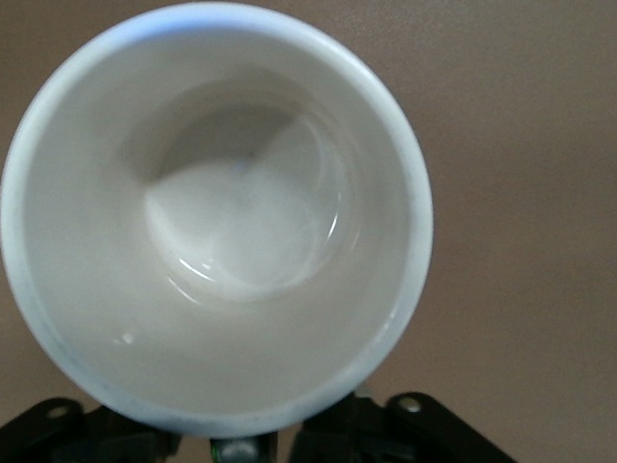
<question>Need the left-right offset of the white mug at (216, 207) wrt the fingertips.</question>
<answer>Left 1.2 centimetres</answer>
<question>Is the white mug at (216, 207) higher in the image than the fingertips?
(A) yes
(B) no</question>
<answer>(A) yes</answer>
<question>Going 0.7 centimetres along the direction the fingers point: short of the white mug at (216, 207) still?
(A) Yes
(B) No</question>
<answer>(A) Yes</answer>
